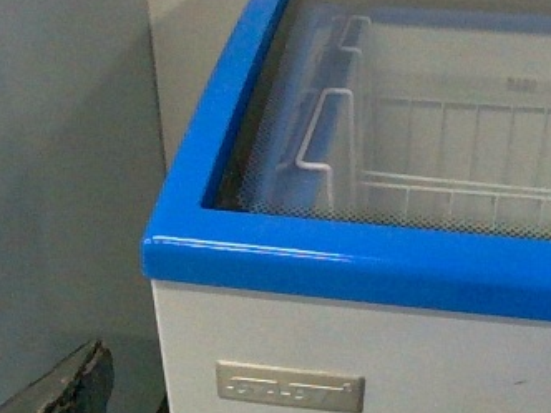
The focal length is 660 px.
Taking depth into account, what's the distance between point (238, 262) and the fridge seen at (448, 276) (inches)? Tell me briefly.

About 3 inches, straight-line.

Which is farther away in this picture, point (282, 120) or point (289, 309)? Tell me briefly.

Point (282, 120), I'd say.

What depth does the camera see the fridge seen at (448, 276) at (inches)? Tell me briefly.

It's roughly 10 inches from the lens.

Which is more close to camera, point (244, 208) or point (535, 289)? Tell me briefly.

That's point (535, 289).

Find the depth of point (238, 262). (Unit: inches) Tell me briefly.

It's 11 inches away.

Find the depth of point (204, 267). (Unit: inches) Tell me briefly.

It's about 11 inches away.

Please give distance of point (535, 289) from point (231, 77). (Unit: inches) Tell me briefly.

Straight line: 8 inches.

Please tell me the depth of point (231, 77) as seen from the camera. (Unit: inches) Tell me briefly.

Maybe 15 inches.

